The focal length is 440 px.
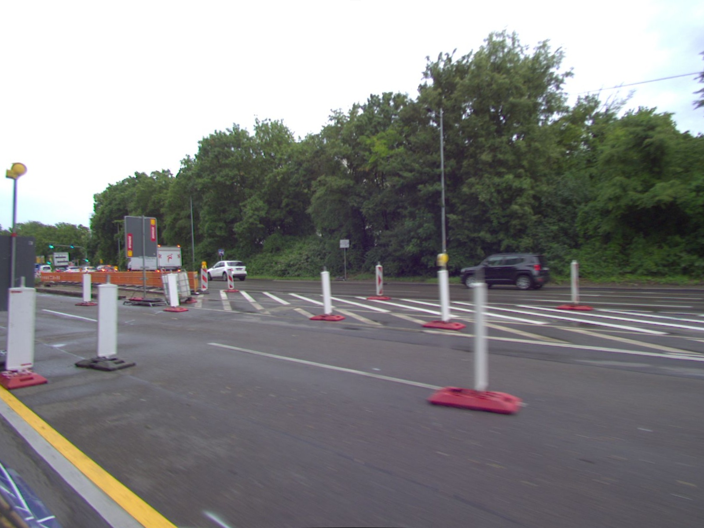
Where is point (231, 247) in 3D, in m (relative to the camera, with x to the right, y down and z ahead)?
(-13.93, -1.81, 50.86)

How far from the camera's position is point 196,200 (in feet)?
176

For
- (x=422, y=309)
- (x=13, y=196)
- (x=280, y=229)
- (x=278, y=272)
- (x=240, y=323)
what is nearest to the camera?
(x=13, y=196)

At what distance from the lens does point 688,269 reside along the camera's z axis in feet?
65.9

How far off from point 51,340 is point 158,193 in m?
60.7

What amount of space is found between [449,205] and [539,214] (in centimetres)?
567

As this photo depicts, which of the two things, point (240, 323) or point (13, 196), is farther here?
point (240, 323)

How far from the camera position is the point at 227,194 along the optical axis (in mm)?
47264

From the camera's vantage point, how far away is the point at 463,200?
26245 millimetres

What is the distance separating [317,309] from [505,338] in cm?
708

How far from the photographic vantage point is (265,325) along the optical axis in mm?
11176

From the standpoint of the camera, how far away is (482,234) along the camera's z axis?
80.7 ft

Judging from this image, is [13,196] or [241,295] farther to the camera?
[241,295]

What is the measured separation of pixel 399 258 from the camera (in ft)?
101

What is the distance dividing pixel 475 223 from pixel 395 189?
6.02 metres

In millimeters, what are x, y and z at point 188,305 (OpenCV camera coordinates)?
(-6620, 1650, 17955)

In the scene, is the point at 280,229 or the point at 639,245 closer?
the point at 639,245

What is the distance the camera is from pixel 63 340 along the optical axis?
976 centimetres

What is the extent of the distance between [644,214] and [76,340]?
24.2 metres

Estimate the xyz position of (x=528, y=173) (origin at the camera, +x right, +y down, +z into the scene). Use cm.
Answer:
(1007, -500, 2489)

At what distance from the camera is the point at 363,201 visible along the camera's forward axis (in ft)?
108

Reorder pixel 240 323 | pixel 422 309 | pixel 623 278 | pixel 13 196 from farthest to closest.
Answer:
pixel 623 278 → pixel 422 309 → pixel 240 323 → pixel 13 196

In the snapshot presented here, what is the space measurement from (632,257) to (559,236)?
364 centimetres
